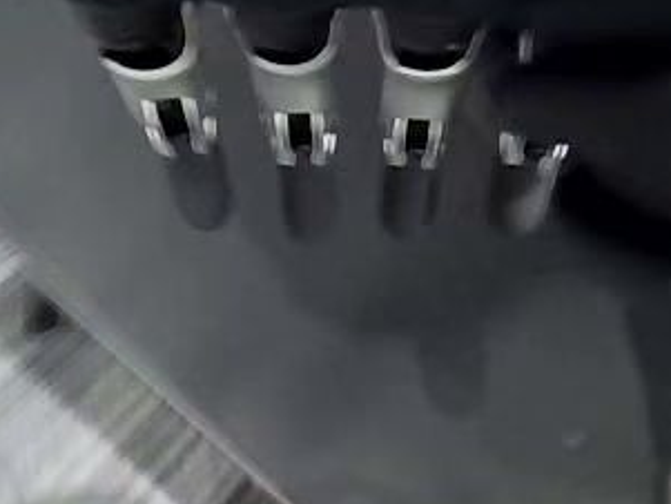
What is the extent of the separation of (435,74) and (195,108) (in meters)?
0.050

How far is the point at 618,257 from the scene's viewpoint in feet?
0.273

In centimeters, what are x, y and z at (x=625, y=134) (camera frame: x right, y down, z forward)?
(2.9, -1.2, 7.1)

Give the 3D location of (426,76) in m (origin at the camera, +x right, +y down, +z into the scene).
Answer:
(0.018, -0.033, 0.139)

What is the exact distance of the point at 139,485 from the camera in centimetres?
65.5

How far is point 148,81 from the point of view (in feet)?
0.460

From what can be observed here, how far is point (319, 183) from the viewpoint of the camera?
18.6 centimetres

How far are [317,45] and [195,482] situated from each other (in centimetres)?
61.7

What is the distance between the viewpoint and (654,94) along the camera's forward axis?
0.066 m

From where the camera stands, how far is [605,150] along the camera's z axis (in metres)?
0.074

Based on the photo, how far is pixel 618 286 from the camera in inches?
3.35

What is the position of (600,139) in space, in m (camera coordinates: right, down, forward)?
(0.028, -0.012, 0.074)

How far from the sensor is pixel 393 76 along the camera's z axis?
0.470 feet

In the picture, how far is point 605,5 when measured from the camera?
6.3cm
